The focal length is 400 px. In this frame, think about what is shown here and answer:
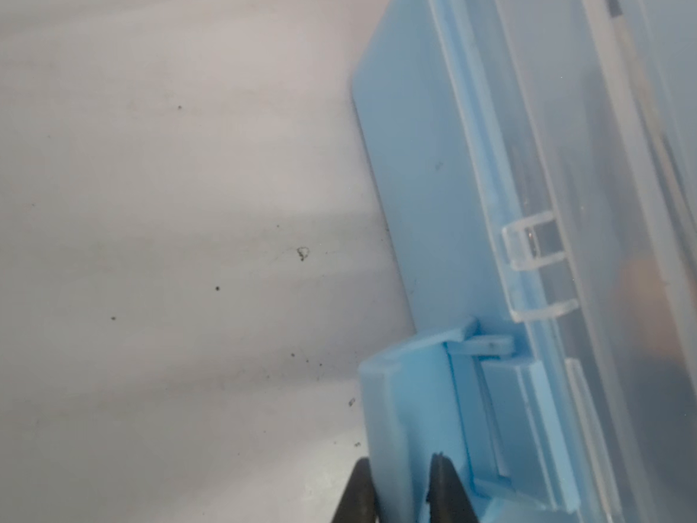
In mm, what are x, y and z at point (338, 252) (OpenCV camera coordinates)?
(-2, -3, 152)

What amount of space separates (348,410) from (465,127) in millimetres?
100

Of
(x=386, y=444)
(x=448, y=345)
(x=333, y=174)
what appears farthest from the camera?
(x=333, y=174)

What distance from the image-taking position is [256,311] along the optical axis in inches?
5.51

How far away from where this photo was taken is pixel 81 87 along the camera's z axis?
0.133m

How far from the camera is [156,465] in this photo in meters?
0.126

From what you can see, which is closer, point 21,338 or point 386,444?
point 386,444

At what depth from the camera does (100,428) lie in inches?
4.84

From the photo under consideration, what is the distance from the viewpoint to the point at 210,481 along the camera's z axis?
13.0 cm

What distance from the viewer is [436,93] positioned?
3.97 inches

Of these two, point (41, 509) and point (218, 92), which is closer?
point (41, 509)

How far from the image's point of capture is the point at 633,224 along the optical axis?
7.7 centimetres

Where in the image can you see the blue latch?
(399, 395)

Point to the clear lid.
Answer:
[642, 156]

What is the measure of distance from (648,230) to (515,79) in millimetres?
43

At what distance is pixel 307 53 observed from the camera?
158 millimetres

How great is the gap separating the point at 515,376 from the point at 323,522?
0.289 ft

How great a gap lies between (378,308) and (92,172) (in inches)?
3.91

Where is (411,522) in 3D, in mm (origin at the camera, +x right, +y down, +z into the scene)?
(13, 49, 79)
